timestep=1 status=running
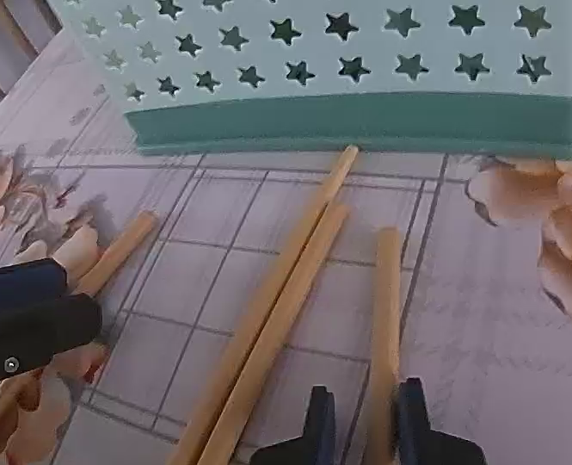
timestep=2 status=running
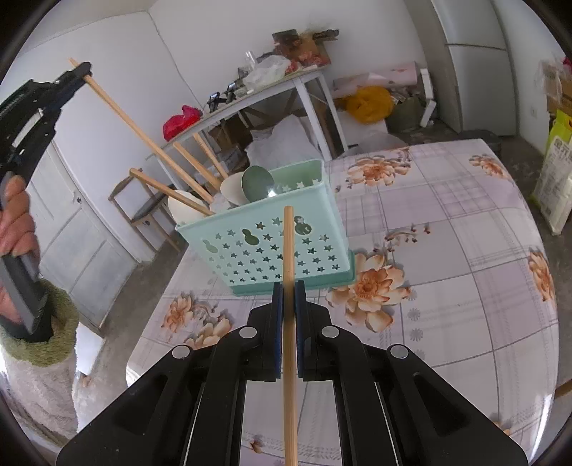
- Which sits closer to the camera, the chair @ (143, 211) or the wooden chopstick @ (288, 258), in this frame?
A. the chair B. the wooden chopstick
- B
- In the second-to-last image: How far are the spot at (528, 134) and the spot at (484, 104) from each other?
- 18 mm.
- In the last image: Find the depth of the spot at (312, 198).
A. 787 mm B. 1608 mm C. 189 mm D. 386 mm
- C
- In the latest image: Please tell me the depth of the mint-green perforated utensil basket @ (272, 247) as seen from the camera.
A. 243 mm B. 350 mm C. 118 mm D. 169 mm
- A
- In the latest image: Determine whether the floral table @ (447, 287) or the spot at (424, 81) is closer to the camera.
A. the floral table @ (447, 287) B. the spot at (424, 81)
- A
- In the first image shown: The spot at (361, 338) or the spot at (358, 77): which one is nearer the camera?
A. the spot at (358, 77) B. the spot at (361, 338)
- B
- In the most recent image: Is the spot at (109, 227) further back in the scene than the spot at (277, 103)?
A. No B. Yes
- A
